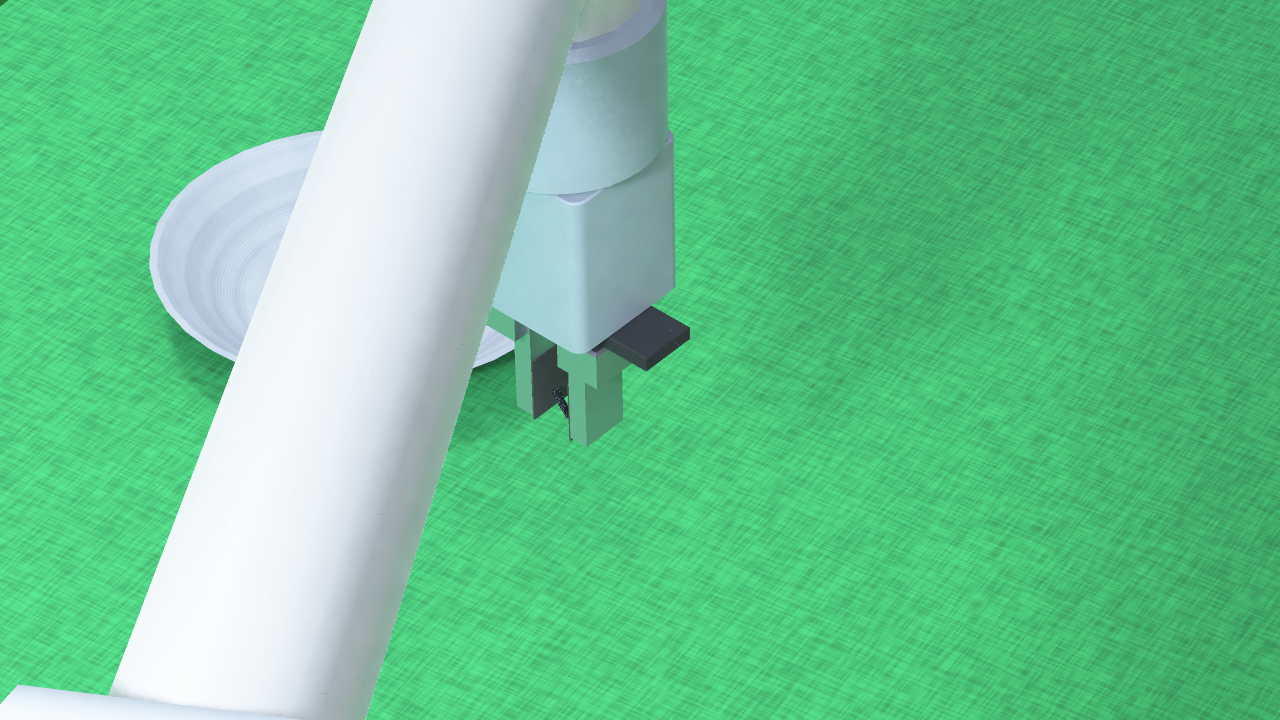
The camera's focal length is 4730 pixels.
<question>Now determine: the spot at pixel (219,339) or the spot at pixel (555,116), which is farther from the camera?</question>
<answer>The spot at pixel (219,339).</answer>
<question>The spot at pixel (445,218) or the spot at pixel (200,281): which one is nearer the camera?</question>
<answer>The spot at pixel (445,218).</answer>
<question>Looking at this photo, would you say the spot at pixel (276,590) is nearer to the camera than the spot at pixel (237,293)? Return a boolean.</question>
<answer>True</answer>
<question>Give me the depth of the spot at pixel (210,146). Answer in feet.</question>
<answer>6.4 ft.</answer>
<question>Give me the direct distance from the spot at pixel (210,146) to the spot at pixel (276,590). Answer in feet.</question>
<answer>3.0 ft.</answer>
